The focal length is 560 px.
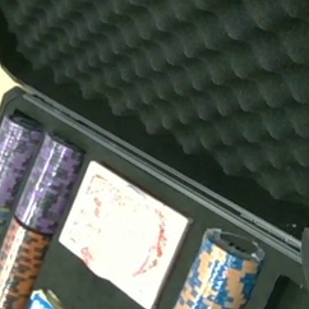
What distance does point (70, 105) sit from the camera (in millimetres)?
419

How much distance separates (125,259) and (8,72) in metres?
0.189

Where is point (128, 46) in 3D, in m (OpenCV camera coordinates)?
(-0.016, -0.066, 0.333)

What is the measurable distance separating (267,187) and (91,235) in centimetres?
13.1

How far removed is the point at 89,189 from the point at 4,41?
14.3 cm

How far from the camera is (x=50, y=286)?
422mm

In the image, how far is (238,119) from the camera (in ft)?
1.006

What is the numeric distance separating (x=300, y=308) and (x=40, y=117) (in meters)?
0.241

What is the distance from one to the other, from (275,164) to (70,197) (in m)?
0.171

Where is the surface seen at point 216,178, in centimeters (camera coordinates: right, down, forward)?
(3.8, 1.4, 34.6)

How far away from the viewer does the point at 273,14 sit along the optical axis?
0.228 metres

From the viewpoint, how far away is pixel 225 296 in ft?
1.074

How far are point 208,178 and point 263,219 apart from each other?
44 mm

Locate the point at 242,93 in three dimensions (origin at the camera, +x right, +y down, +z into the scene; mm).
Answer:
(45, -32, 286)

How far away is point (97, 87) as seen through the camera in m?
0.397

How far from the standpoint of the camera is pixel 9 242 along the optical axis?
1.404ft

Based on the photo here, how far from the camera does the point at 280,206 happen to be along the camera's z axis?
12.79 inches

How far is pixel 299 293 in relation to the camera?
0.334 metres
